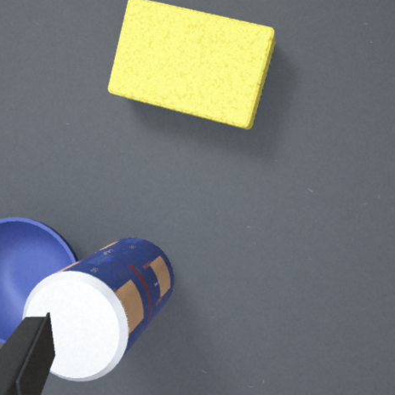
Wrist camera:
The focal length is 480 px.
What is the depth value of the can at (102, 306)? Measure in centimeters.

27.1

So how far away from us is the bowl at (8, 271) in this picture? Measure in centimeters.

41.2

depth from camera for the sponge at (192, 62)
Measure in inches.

13.0

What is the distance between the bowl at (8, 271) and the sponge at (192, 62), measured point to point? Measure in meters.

0.237

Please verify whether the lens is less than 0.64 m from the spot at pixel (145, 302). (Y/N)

Y

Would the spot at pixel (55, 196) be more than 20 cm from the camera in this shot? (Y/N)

Y

